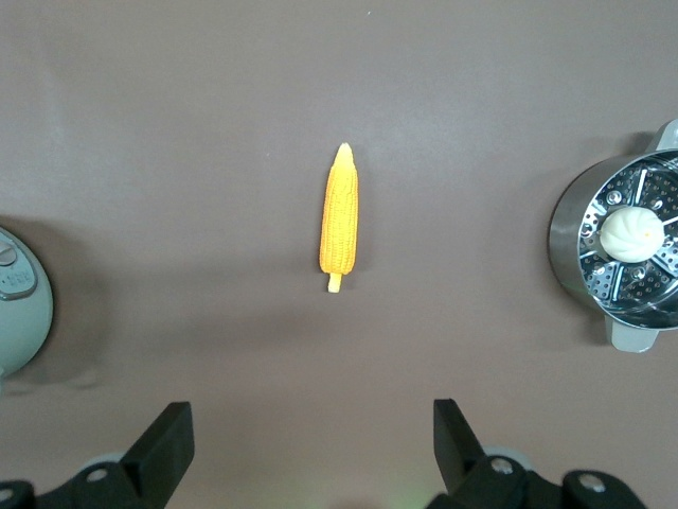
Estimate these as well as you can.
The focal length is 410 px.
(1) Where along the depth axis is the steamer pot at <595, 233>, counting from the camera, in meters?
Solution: Close to 0.60 meters.
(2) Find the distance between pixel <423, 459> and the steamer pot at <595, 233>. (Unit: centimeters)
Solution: About 44 centimeters, straight-line.
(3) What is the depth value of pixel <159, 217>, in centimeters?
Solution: Somewhere near 61 centimeters.
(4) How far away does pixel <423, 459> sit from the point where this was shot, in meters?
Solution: I'd say 0.66 meters.
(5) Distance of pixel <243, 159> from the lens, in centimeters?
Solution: Estimated at 59 centimeters.
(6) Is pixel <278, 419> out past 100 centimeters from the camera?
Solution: no
